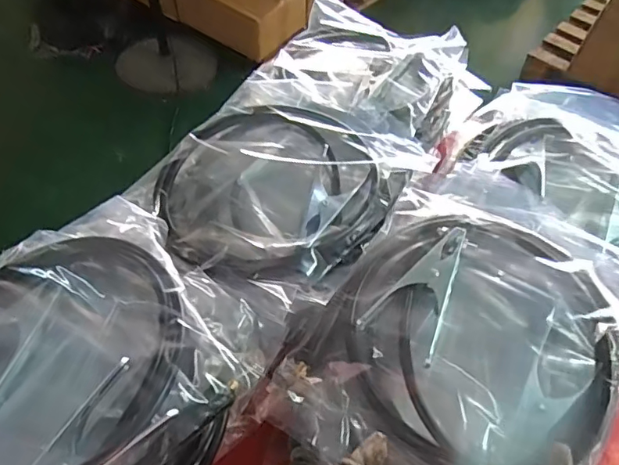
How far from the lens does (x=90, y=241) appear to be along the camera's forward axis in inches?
18.28

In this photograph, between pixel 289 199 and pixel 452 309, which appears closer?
pixel 452 309

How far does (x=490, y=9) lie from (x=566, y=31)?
1.824 feet

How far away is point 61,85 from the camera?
174.0 cm

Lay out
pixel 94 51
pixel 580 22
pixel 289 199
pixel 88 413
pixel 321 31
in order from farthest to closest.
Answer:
1. pixel 580 22
2. pixel 94 51
3. pixel 321 31
4. pixel 289 199
5. pixel 88 413

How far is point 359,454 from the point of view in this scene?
36.2 centimetres

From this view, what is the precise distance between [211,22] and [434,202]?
1.519 m

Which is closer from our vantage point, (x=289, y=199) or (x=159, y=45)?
(x=289, y=199)

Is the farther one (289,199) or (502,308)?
(289,199)

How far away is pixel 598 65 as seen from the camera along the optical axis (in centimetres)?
179.7

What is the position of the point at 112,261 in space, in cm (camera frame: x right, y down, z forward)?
(-18.1, 2.6, 47.4)

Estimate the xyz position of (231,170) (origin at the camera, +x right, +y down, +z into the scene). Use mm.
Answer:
(-82, -66, 546)

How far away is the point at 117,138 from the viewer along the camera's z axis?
70.52 inches

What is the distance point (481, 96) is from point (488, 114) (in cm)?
8.5

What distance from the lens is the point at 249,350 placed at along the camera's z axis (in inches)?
17.02

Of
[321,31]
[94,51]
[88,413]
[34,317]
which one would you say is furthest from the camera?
[94,51]

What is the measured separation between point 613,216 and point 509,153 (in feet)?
0.420

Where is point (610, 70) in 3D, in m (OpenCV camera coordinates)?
(1.042, -0.558, 1.781)

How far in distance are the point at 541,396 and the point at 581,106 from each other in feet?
1.365

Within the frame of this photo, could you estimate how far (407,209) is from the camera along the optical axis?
514mm

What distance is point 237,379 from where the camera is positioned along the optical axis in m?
0.417

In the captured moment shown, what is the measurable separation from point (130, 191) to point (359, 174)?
0.251 metres

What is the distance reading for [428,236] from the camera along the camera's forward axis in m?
0.477
